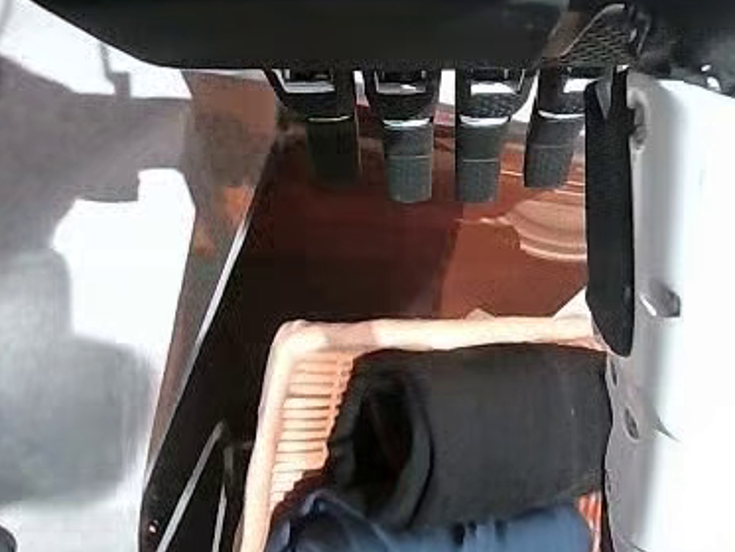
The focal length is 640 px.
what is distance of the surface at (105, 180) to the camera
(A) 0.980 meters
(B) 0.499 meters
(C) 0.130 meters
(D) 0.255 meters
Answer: (B)
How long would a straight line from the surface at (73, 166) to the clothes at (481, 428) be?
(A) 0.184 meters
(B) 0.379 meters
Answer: (B)
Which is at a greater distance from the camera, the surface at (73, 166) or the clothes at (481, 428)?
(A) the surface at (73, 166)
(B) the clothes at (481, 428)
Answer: (A)
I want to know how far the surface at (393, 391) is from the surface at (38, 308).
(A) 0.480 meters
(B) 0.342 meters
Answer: (B)
